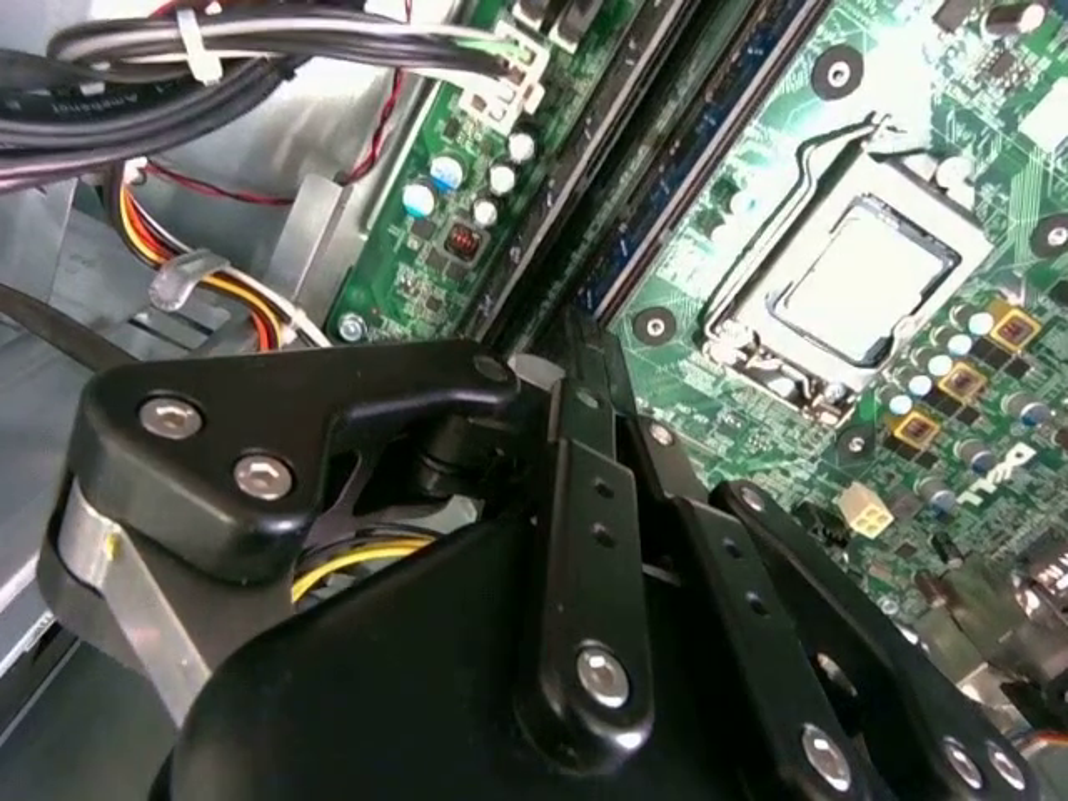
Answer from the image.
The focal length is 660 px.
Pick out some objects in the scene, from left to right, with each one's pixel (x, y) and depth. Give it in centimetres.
black cable bundle: [105, 92], 10.9 cm
white cable tie: [206, 67], 10.6 cm
green motherboard: [466, 182], 16.2 cm
white plastic connector: [519, 92], 13.7 cm
green motherboard: [856, 312], 17.6 cm
white plastic connector: [860, 506], 20.3 cm

